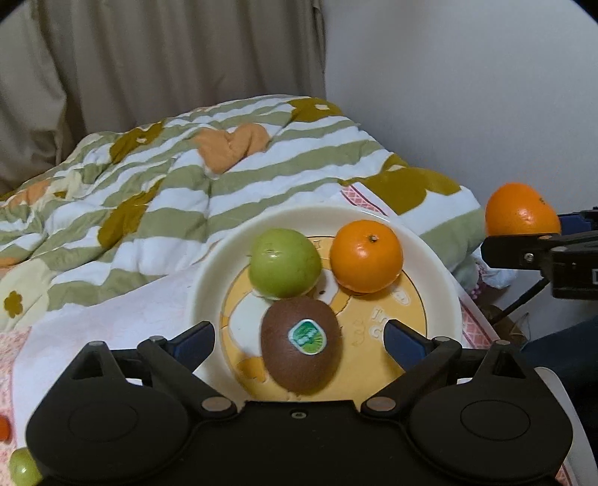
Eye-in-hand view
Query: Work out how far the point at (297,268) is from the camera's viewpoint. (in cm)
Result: Roughly 19.4 centimeters from the viewpoint.
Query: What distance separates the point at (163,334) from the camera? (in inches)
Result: Somewhere near 8.1 inches.
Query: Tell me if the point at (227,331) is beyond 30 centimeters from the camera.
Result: no
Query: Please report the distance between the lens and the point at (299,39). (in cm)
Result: The point at (299,39) sits about 95.8 centimeters away.
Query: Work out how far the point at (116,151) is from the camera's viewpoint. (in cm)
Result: 76.2 centimeters, roughly.
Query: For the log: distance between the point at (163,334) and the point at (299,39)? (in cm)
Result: The distance is about 129.7 centimeters.
